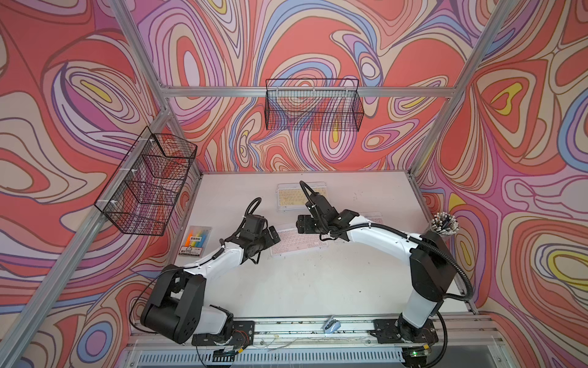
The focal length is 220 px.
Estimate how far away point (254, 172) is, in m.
1.258
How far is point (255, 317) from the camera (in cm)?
78.2
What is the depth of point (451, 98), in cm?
91.8
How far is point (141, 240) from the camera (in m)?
0.824
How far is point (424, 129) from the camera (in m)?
1.067
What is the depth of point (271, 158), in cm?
119.7
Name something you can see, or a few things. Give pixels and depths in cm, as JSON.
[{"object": "metal cup with pencils", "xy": [446, 223], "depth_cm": 84.6}, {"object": "blue white binder clip", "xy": [332, 325], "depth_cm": 74.9}]
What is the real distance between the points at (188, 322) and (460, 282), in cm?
99.8
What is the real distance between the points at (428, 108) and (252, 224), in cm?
89.9
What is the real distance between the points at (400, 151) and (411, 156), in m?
0.085
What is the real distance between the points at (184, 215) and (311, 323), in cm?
77.3
